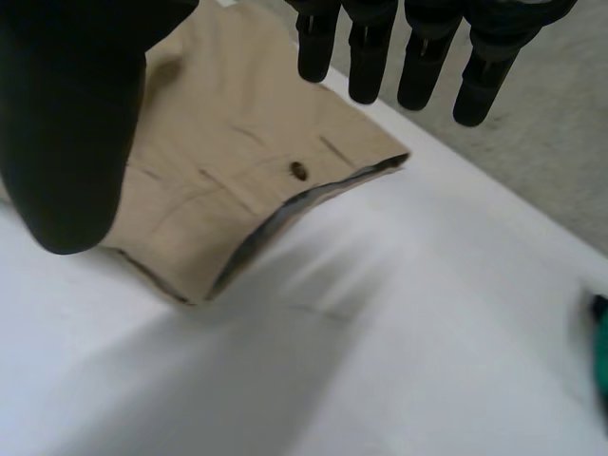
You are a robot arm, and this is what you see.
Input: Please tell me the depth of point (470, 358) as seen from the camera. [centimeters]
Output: about 26.5 cm
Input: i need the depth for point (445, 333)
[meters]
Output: about 0.272 m
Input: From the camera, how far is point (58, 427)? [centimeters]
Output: about 14.1 cm
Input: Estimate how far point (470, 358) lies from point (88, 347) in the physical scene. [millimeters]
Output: about 241 mm
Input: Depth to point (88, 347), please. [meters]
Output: about 0.167 m
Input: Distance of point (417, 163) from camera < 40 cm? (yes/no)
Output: no
